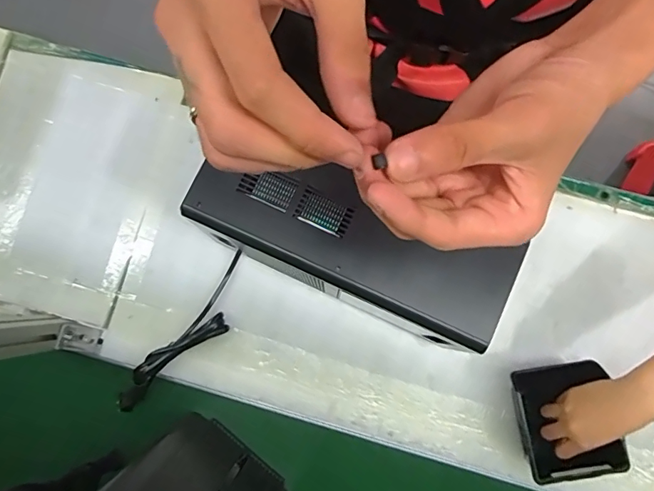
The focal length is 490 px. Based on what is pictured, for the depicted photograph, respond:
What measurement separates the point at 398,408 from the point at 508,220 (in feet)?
1.696

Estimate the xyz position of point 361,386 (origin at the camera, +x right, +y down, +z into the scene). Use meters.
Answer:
(0.048, 0.198, 0.692)

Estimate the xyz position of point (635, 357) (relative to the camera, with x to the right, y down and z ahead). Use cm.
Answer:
(41.1, 15.0, 65.8)

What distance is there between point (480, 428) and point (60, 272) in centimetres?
63.4

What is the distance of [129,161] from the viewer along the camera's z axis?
2.454 ft

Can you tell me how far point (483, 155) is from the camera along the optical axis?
0.654 feet

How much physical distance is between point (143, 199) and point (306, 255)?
0.336 meters

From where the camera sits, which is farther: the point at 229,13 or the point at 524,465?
the point at 524,465

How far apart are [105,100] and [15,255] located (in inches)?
10.51

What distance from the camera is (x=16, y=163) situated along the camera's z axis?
0.750 meters

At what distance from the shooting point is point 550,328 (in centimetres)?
69.7

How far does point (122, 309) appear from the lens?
0.708m

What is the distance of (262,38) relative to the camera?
0.171 m

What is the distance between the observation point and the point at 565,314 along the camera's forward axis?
2.315ft

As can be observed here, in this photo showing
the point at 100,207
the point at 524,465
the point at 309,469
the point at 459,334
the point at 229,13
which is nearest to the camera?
the point at 229,13

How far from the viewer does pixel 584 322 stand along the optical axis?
2.285 ft

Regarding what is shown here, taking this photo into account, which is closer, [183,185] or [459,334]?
[459,334]

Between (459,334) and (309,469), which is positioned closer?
(459,334)

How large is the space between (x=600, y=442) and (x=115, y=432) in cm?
66.4

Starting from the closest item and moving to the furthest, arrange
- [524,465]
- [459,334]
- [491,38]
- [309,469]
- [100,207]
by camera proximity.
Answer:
[491,38] < [459,334] < [524,465] < [100,207] < [309,469]

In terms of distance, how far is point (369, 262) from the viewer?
51.6 cm

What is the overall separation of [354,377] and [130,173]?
1.471 feet

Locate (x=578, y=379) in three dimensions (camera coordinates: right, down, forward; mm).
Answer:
(317, 169, 621)
